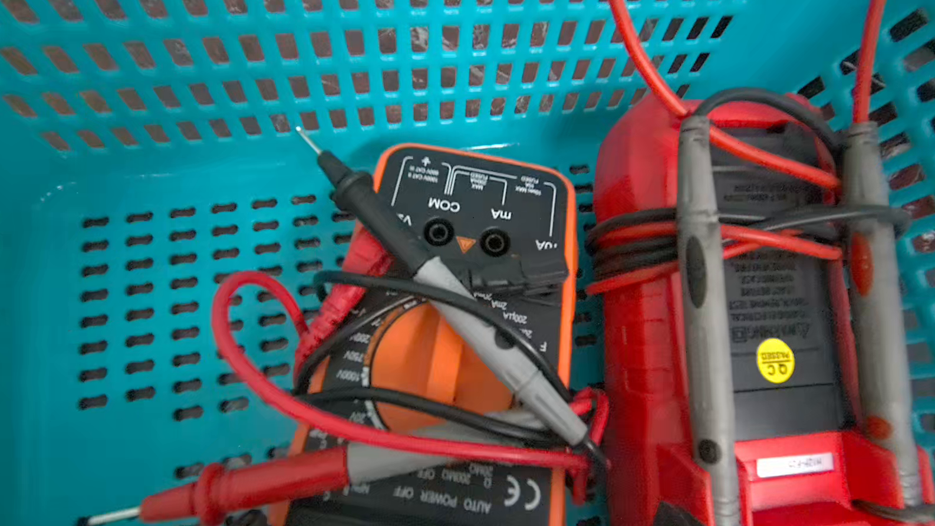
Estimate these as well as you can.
If the image is rotated 180 degrees, which side of the red probe located at column 242, row 492 does the red multimeter located at column 757, row 347 end up on: right or left? left
If you traced a finger across the picture starting from its right side, would it hit the grey-and-black probe located at column 477, row 332 after the red multimeter located at column 757, row 347? yes
To push the basket located at column 144, row 70 off the nearer of the photo's left and right edges, which side of it do I poke, right or left? right
Suppose the red probe located at column 242, row 492 gets bumped rightward in the photo. Does that move it toward the centre? yes
